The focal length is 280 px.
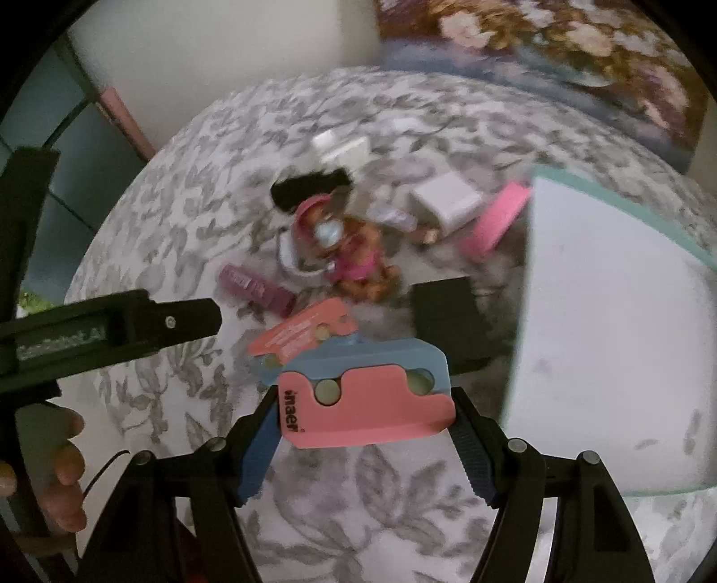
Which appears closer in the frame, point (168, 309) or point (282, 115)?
point (168, 309)

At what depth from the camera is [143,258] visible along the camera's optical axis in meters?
0.27

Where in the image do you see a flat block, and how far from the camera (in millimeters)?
[365, 397], 99 millimeters

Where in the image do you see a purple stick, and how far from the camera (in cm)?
(258, 289), 19.5 cm

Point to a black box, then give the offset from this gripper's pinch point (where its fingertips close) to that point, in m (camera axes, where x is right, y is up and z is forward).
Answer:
(446,310), offset (0.044, 0.040, 0.017)

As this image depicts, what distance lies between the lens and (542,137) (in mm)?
217

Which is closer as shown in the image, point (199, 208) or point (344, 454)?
point (344, 454)

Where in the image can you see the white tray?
[605,359]

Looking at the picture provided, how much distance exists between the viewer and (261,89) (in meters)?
0.43

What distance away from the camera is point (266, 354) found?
0.513 ft

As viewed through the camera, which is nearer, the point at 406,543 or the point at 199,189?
the point at 406,543

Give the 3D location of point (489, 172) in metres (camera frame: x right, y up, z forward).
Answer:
(0.116, 0.131, 0.209)

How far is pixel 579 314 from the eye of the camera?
148 millimetres

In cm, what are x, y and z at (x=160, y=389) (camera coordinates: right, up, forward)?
(-18.4, -6.6, 19.5)

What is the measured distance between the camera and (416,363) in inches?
4.14

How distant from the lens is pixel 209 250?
0.24m

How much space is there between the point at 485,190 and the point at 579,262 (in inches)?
3.89

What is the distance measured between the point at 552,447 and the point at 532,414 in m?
0.03

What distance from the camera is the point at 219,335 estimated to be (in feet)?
0.66

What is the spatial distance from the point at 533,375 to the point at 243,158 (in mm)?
393

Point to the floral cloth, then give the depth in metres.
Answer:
(381,516), 0.132 metres

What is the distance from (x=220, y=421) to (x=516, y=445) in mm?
188
